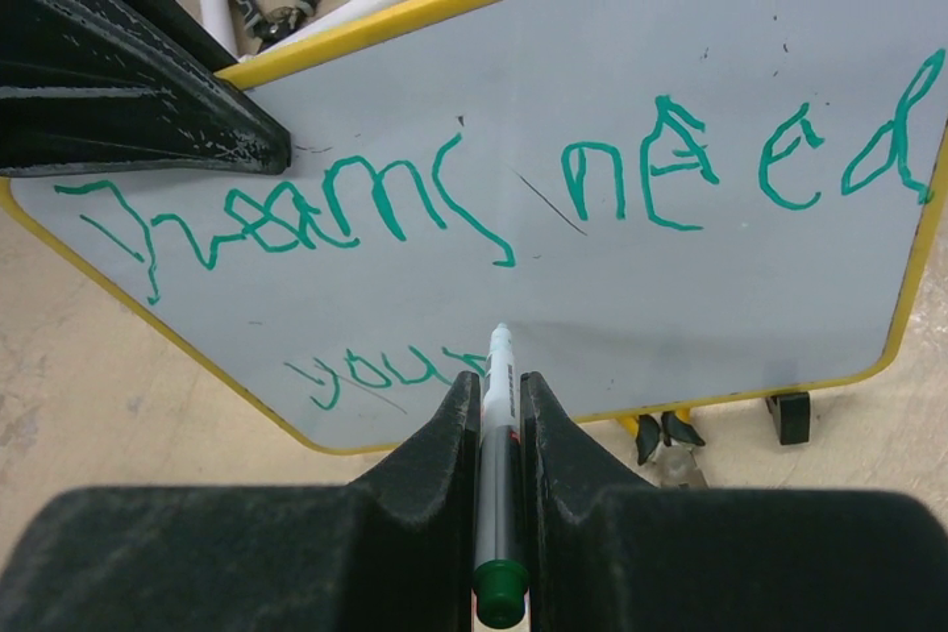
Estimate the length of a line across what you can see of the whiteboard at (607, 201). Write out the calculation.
Physical size ~ 28.0 cm
Opposite edges: (88, 270), (936, 158)
Size in pixels = sqrt((936 - 88)**2 + (270 - 158)**2) = 855 px
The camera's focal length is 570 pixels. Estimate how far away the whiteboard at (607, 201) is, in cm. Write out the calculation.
Depth = focal length * physical size / size in pixels = 570 * 28.0 / 855 = 18.7 cm
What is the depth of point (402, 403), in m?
0.274
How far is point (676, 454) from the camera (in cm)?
28.1
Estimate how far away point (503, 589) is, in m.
0.083
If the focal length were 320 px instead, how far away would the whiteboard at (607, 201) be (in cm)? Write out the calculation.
Depth = focal length * physical size / size in pixels = 320 * 28.0 / 855 = 10.5 cm
